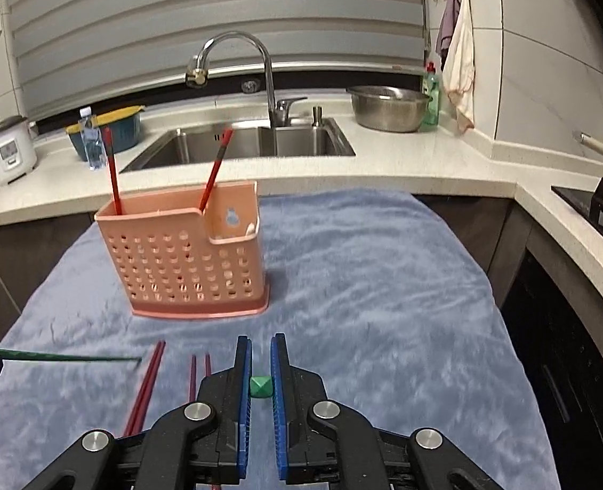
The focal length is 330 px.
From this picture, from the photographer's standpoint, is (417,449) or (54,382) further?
(54,382)

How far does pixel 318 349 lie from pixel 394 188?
0.422 metres

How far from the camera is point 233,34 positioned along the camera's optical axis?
0.799 metres

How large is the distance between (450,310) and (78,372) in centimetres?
45.1

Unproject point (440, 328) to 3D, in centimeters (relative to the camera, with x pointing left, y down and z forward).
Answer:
(-16.2, 9.2, 34.8)

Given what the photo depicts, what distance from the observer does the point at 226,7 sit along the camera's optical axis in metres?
0.918

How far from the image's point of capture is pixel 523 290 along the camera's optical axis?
659 mm

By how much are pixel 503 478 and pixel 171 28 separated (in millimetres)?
1387

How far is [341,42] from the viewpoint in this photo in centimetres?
101.7

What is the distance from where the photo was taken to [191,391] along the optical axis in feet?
0.965

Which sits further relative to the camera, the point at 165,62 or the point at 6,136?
the point at 165,62

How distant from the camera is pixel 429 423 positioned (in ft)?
0.843

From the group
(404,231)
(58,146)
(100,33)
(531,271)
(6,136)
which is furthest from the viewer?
(58,146)

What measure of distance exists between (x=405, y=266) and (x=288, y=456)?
1.374 feet

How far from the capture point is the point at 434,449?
0.064m

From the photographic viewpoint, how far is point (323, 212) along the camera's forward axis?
23.27 inches

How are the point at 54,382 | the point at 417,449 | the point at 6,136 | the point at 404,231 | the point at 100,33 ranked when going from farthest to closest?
the point at 100,33
the point at 6,136
the point at 404,231
the point at 54,382
the point at 417,449

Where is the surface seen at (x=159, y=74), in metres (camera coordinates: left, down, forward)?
(0.507, -0.648, 1.031)

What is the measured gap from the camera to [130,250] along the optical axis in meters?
0.338

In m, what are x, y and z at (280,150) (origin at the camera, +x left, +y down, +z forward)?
(0.065, -0.310, 1.054)

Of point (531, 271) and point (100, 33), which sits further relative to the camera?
point (100, 33)

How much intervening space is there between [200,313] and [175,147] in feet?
2.702

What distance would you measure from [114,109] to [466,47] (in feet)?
4.167
